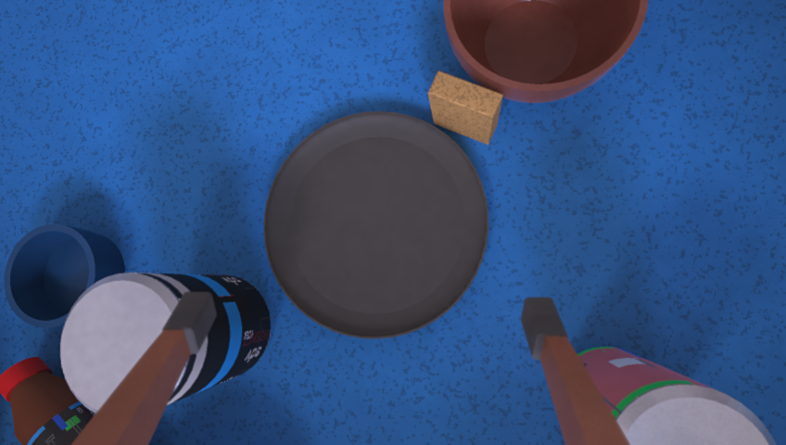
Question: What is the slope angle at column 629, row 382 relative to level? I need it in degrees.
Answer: 90°

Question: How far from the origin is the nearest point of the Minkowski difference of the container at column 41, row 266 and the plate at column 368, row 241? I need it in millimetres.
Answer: 118 millimeters

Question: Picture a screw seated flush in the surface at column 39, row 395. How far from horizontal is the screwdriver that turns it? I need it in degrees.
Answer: 44°

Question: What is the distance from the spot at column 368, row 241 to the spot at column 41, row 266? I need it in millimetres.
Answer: 256 millimeters

